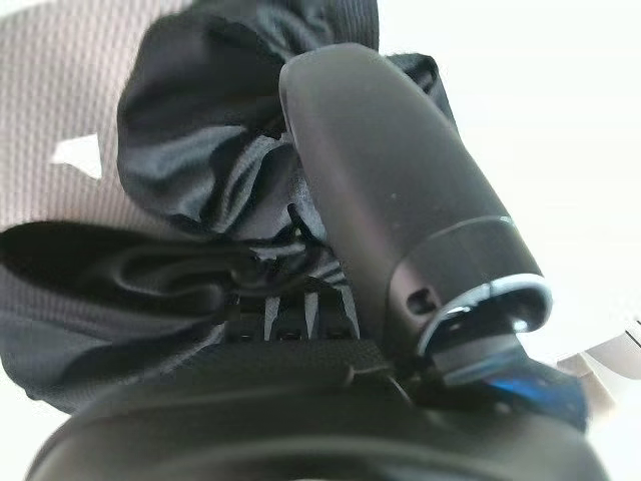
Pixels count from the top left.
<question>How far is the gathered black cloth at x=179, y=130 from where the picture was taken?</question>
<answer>~12 centimetres</answer>
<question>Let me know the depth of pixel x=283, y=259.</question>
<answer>~16 centimetres</answer>
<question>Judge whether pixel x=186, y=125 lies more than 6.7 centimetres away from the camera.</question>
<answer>yes</answer>
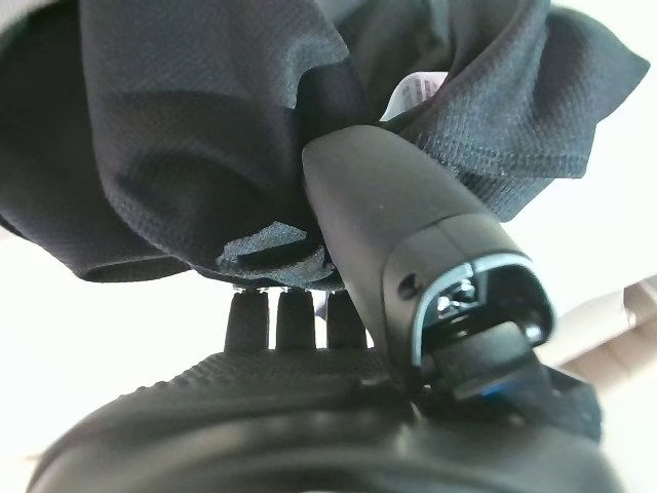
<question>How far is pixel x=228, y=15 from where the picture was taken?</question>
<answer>~8 centimetres</answer>
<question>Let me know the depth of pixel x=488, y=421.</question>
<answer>~5 centimetres</answer>
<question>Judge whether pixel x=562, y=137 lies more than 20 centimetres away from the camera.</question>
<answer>no</answer>
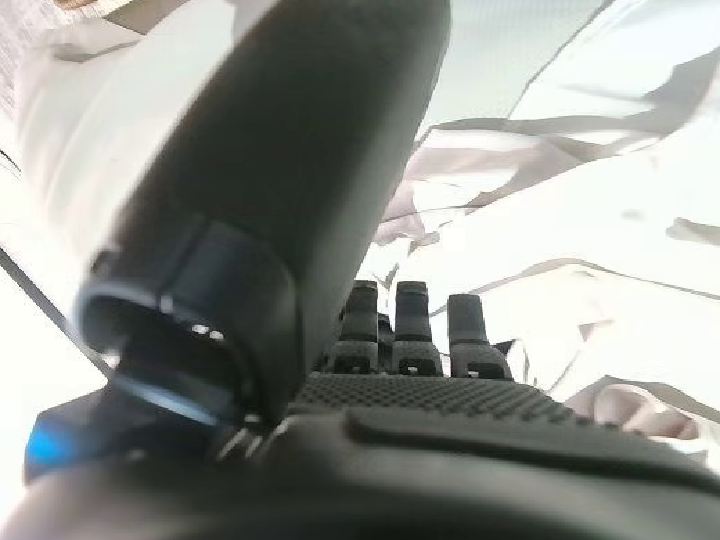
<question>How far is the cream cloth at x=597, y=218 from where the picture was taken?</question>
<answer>~23 centimetres</answer>
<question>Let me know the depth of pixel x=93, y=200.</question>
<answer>~52 centimetres</answer>
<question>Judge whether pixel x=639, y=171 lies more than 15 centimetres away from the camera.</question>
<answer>yes</answer>
